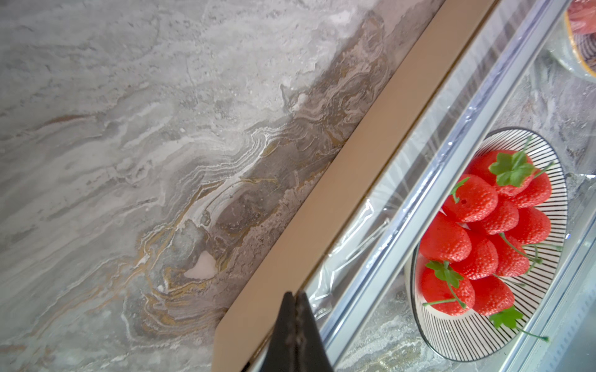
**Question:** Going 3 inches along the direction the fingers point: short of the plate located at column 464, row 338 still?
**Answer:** no

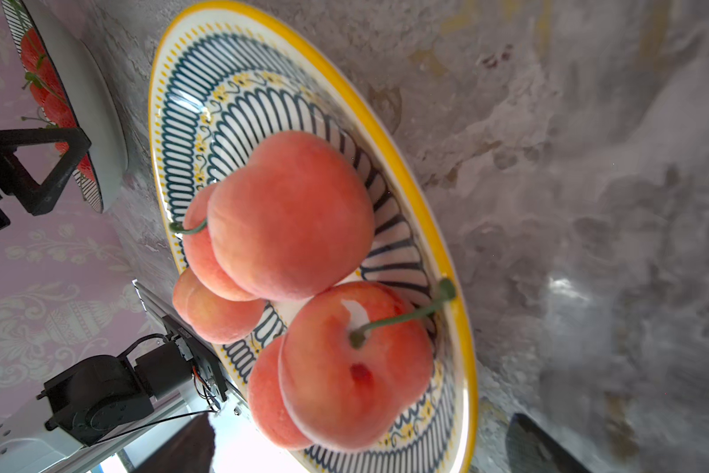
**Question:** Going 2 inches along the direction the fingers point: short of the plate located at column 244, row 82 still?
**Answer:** yes

